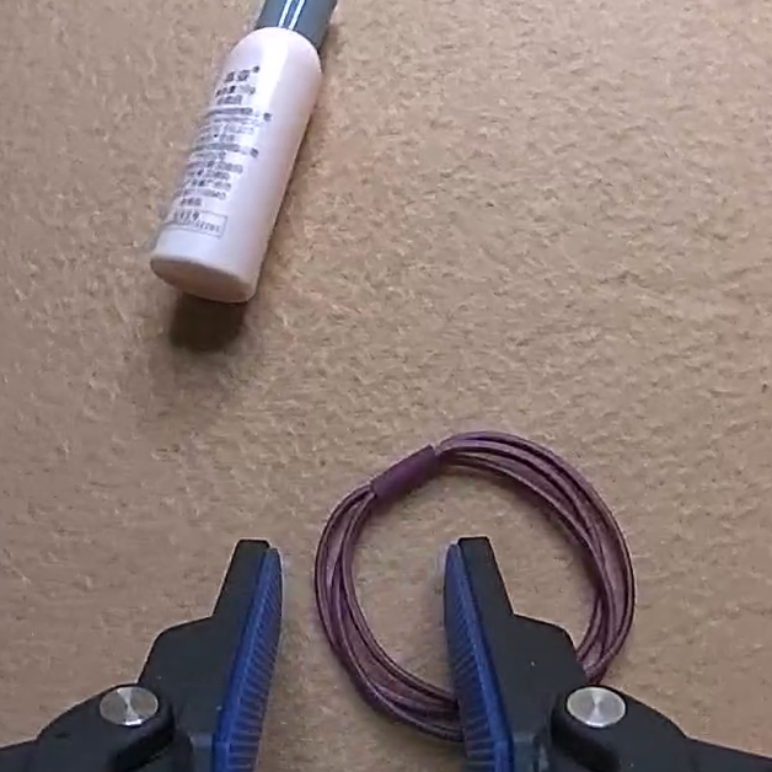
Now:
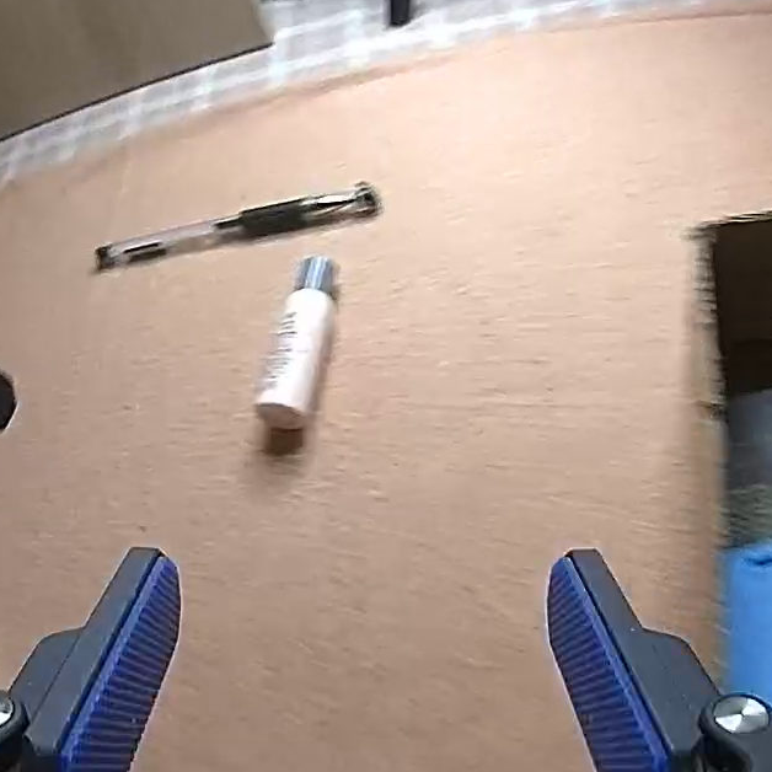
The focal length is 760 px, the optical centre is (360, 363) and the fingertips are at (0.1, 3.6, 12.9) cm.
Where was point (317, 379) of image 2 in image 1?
[281, 206]
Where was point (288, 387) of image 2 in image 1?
[222, 226]
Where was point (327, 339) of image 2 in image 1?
[306, 128]
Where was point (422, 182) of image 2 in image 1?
out of view
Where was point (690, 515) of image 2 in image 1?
out of view
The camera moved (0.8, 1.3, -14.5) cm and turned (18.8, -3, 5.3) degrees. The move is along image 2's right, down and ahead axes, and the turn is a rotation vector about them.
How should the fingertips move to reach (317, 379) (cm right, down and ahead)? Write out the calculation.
Match in image 1: (281, 206)
Lens distortion: small
Without the rotation = (281, 206) rotated by (-18.8, 3, -5.3) degrees = (320, 464)
Parallax in y = 464 − 379 = 85 px
Pixels from centre = 464 − 363 = 101 px
Depth = (focal length × move down − pixels from centre × move ahead) ÷ parallax = (760 × 1.3 − 101 × (-14.5)) ÷ 85 = (988 − (-1464.5)) ÷ 85 = 2452.5 ÷ 85 = 28.9 cm
Right of the camera = (x − centre x) × depth ÷ focal length = (317 − 360) × 28.9 ÷ 760 = -1.6 cm
Down from the camera = (y − centre y) × depth ÷ focal length = (379 − 363) × 28.9 ÷ 760 = 0.6 cm
From the fingertips = (right, down, depth) − fingertips = (-1.6, 0.6, 28.9) − (0.1, 3.6, 12.9) = (-1.7, -3.0, 16.0) cm
Would closing now pinch that exact spot? no
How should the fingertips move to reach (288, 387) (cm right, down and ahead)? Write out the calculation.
Match in image 1: (222, 226)
Lens distortion: small
Without the rotation = (222, 226) rotated by (-18.8, 3, -5.3) degrees = (263, 489)
Parallax in y = 489 − 387 = 102 px
Pixels from centre = 489 − 363 = 126 px
Depth = (focal length × move down − pixels from centre × move ahead) ÷ parallax = (760 × 1.3 − 126 × (-14.5)) ÷ 102 = (988 − (-1827)) ÷ 102 = 2815 ÷ 102 = 27.6 cm
Right of the camera = (x − centre x) × depth ÷ focal length = (288 − 360) × 27.6 ÷ 760 = -2.6 cm
Down from the camera = (y − centre y) × depth ÷ focal length = (387 − 363) × 27.6 ÷ 760 = 0.9 cm
From the fingertips = (right, down, depth) − fingertips = (-2.6, 0.9, 27.6) − (0.1, 3.6, 12.9) = (-2.7, -2.7, 14.7) cm
Would closing now pinch that exact spot? no
